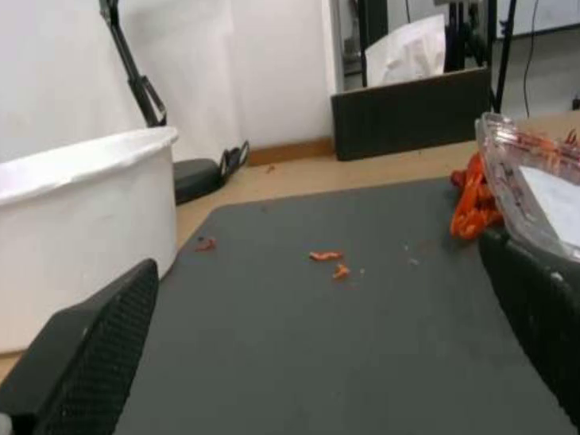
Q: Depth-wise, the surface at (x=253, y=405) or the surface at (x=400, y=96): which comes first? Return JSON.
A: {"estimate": "surface at (x=253, y=405)"}
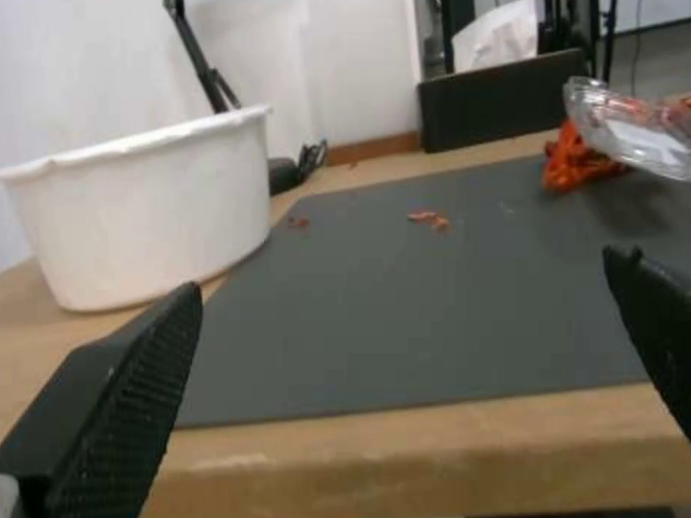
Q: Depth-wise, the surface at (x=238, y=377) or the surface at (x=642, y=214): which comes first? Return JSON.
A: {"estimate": "surface at (x=238, y=377)"}
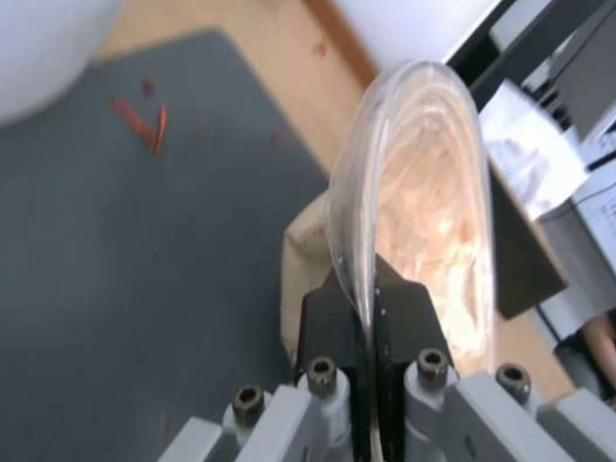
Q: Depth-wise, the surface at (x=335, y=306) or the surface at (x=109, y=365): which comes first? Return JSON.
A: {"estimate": "surface at (x=335, y=306)"}
